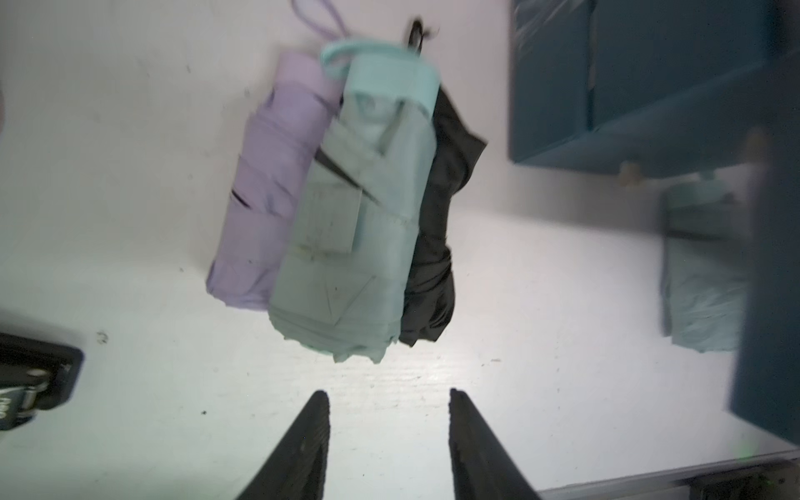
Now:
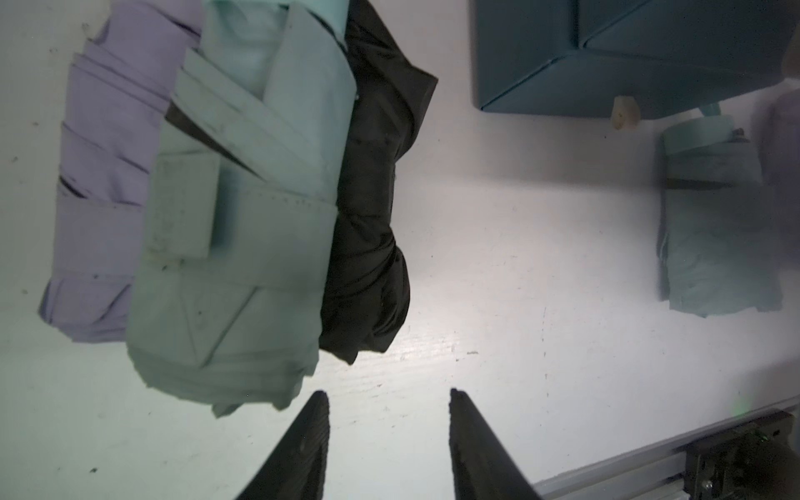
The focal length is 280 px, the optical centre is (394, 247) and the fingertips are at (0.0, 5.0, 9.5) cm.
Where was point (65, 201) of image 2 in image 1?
[236, 208]
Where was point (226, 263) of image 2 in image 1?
[355, 259]
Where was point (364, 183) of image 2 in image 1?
[431, 213]
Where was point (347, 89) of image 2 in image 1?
[431, 151]
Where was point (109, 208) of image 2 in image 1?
[264, 216]
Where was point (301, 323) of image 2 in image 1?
[393, 305]
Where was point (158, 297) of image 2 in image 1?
[305, 277]
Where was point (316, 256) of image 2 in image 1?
[405, 260]
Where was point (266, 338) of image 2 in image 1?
[373, 312]
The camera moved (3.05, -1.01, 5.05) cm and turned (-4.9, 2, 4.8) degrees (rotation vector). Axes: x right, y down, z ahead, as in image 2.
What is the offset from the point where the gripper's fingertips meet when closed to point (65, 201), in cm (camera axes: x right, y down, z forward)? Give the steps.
Match in image 1: (236, 208)
Lens distortion: small
Corrected for the turn = (236, 208) rotated by (4.9, -2, -4.8) degrees = (217, 197)
Shift in x = 217 - 65 = 152 px
Pixels from centre = 217 - 394 = -177 px
Depth = (focal length · move right - pixels from centre · move ahead) / shift = (280 · 3.05 - (-177) · 5.05) / 152 = (854 - (-893.85)) / 152 = 1747.85 / 152 = 11.5 cm
Right of the camera = (x - centre x) · depth / focal length = (65 - 394) · 11.5 / 280 = -13.5 cm
Down from the camera = (y - centre y) · depth / focal length = (201 - 247) · 11.5 / 280 = -1.9 cm
Offset = (right, down, depth) - fingertips = (-13.5, -1.9, 11.5) - (0.0, 5.0, 9.5) = (-13.5, -6.9, 2.0) cm
Between the fingers? no
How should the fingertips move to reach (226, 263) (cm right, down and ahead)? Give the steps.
Match in image 1: (355, 259)
Lens distortion: small
Corrected for the turn = (355, 259) rotated by (4.9, -2, -4.8) degrees = (345, 239)
Shift in x = 345 - 226 = 119 px
Pixels from centre = 345 - 394 = -49 px
Depth = (focal length · move right - pixels from centre · move ahead) / shift = (280 · 3.05 - (-49) · 5.05) / 119 = (854 - (-247.45)) / 119 = 1101.45 / 119 = 9.3 cm
Right of the camera = (x - centre x) · depth / focal length = (226 - 394) · 9.3 / 280 = -5.6 cm
Down from the camera = (y - centre y) · depth / focal length = (263 - 247) · 9.3 / 280 = 0.5 cm
Offset = (right, down, depth) - fingertips = (-5.6, 0.5, 9.3) - (0.0, 5.0, 9.5) = (-5.6, -4.5, -0.2) cm
Between the fingers? no
